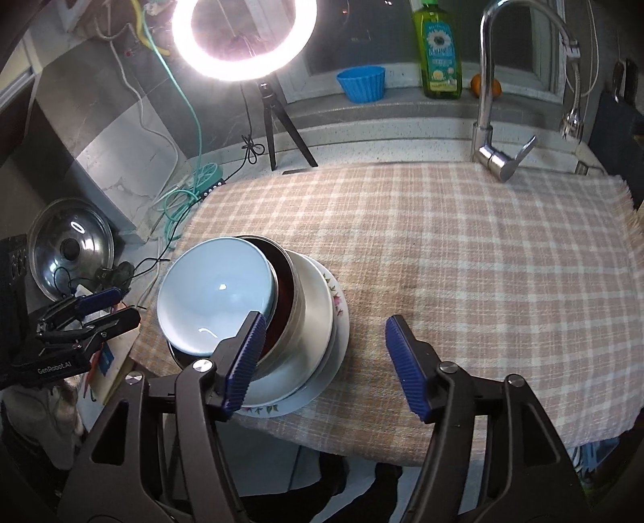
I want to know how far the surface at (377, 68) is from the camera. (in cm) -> About 44.6 cm
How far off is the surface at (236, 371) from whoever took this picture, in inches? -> About 3.0 in
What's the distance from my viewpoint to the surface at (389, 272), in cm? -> About 28.7 cm
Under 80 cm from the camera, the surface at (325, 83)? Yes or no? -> Yes
